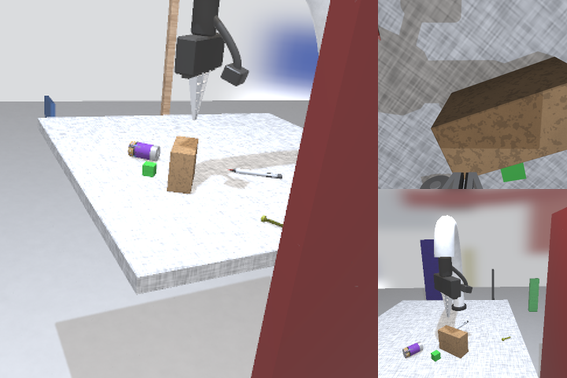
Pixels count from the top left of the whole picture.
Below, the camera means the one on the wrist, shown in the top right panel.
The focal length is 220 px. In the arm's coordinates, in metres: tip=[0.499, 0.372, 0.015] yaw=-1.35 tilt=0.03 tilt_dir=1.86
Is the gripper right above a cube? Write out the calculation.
Cube: pixel (513, 172)
Going straight down, the gripper lands at: (473, 131)
Gap right in the picture: about 0.032 m
Gap up in the picture: about -0.072 m
Picture right, in the arm's axes = (cos(yaw), sin(yaw)) = (cos(-1.35), sin(-1.35)) = (0.219, -0.976)
Picture up, in the arm's axes = (-sin(yaw), cos(yaw)) = (0.976, 0.219)
Move = gap right * picture right + gap up * picture up = 0.032 * (0.219, -0.976) + (-0.072) * (0.976, 0.219) = (-0.063, -0.047) m
Target = tip + move = (0.499, 0.372) + (-0.063, -0.047) = (0.436, 0.325) m
Length of the move = sqrt((-0.063)^2 + (-0.047)^2) = 0.079 m
Lined up (within 0.02 m)? 0.079 >= 0.02, so no
